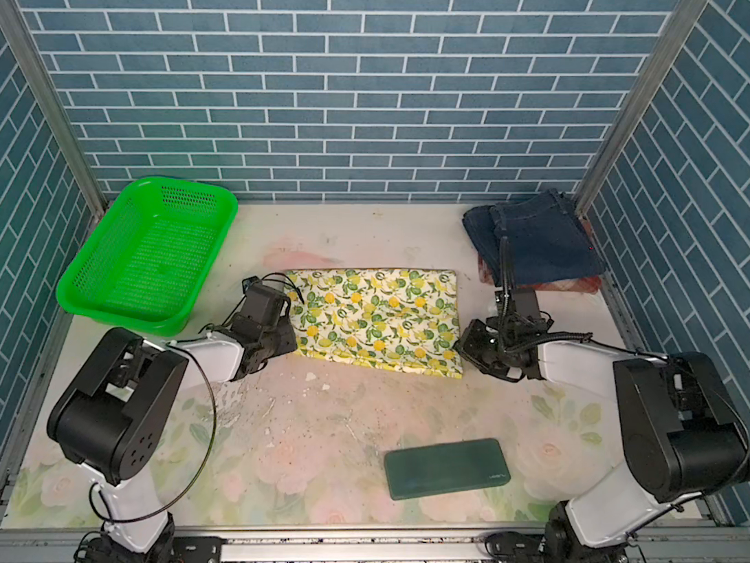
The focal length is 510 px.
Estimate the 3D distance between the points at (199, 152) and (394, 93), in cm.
45.9
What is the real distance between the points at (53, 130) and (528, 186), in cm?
109.7
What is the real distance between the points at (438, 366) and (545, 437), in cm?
21.3
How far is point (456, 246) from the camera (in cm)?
116.3
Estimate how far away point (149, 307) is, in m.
1.044
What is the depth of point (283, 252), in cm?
114.9
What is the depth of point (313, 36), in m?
0.952
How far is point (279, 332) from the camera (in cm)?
89.9
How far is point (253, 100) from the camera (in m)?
1.063
